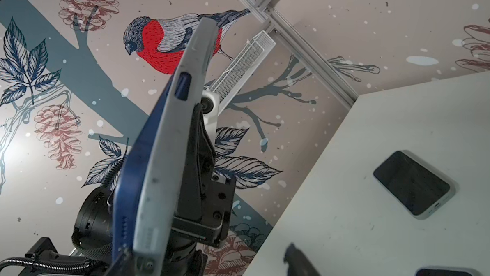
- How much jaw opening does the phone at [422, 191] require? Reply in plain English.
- 7 cm
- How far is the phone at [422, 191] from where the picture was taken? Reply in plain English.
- It's roughly 47 cm from the lens.
